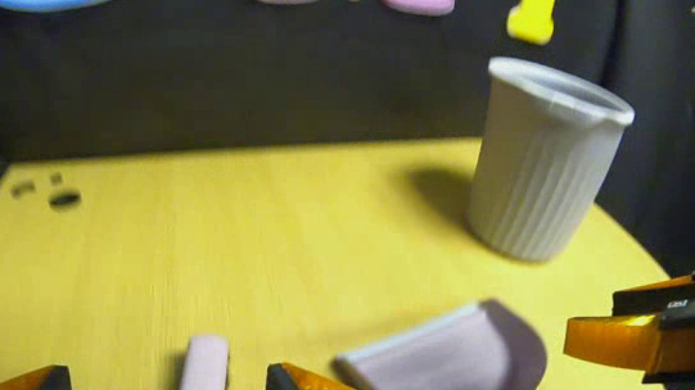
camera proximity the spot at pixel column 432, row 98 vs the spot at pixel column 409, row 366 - the spot at pixel column 409, row 366
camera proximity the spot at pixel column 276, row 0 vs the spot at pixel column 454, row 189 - the spot at pixel column 276, row 0
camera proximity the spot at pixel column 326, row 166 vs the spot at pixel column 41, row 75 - the spot at pixel column 41, row 75
